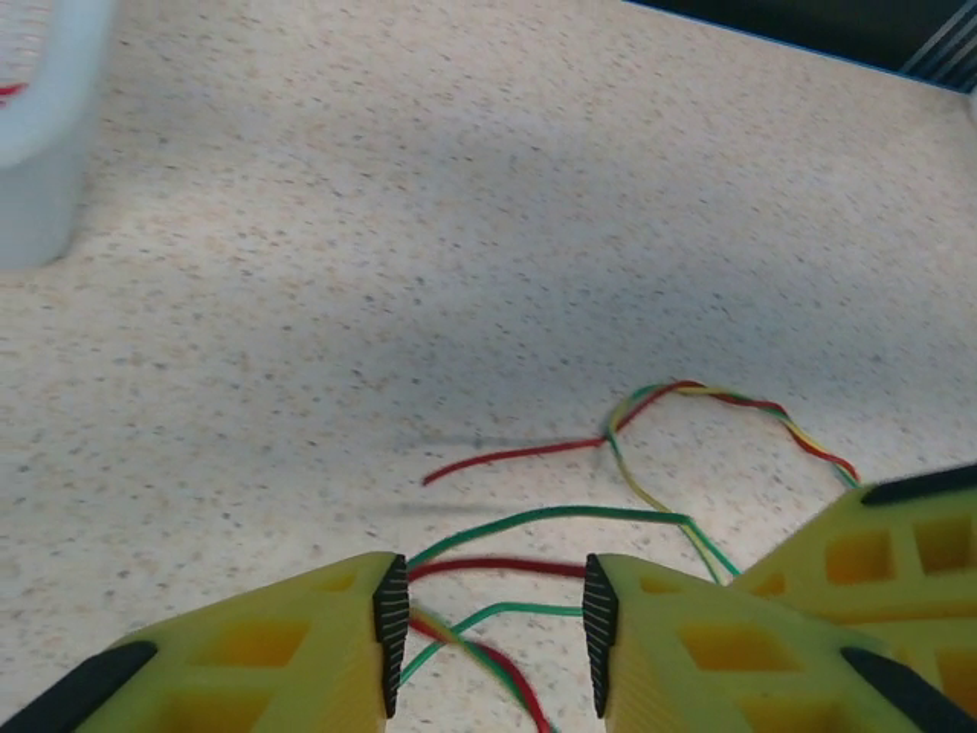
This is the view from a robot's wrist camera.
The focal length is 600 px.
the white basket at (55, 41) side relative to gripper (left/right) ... left
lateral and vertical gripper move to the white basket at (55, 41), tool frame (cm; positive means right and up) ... -12.2, 7.8
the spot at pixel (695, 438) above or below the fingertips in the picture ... above
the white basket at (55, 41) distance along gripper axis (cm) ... 11.4
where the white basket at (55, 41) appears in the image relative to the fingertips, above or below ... above
